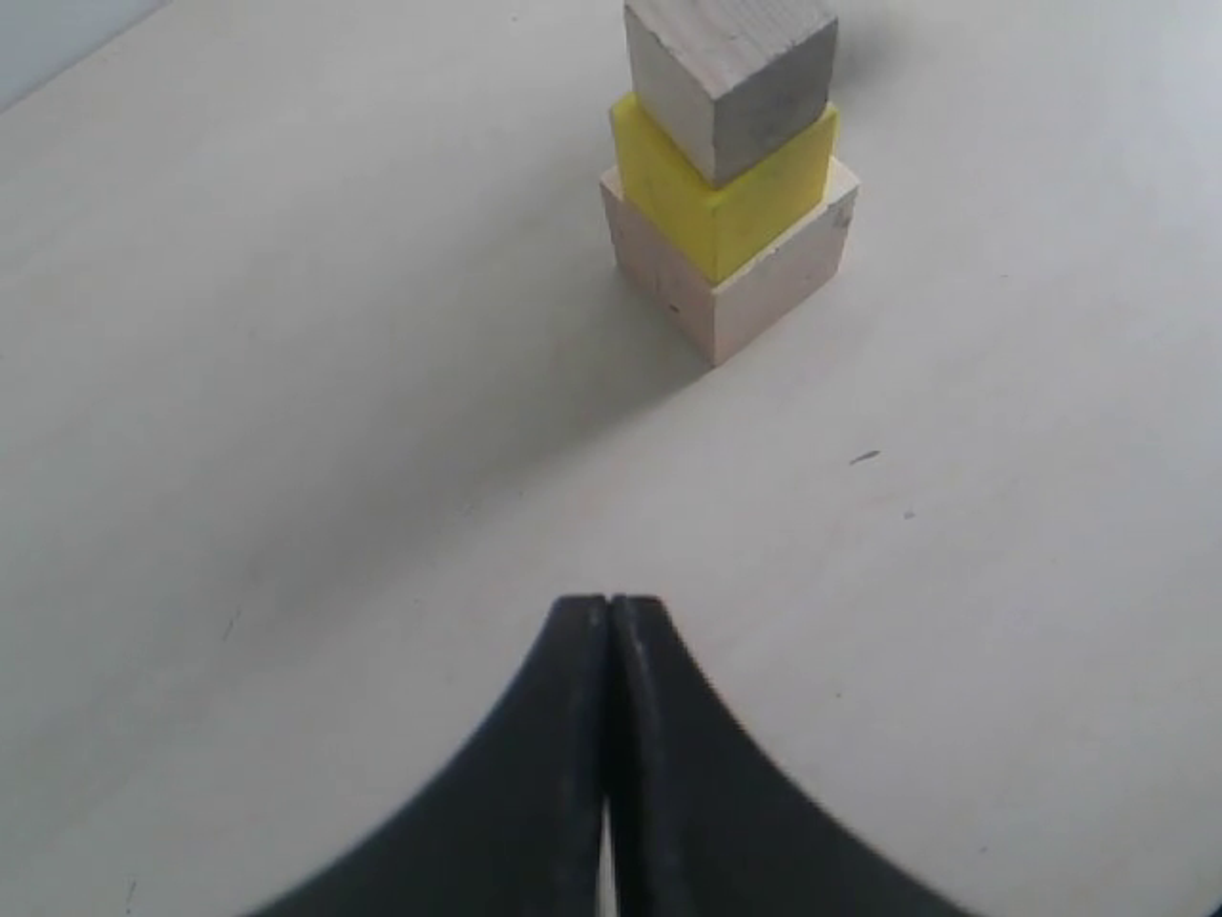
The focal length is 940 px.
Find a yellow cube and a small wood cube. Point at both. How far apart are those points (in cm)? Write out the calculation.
Yellow cube: at (718, 228), depth ≈ 34.6 cm
Small wood cube: at (722, 316), depth ≈ 41.1 cm
Difference in the image plane ≈ 2.7 cm
Depth difference = 41.1 − 34.6 = 6.5 cm
Straight-line distance = √(difference in the image plane² + depth difference²) = √(2.7² + 6.5²) = 7.0 cm
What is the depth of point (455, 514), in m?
0.447
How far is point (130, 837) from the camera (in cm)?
41.5
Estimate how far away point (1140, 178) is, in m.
0.465
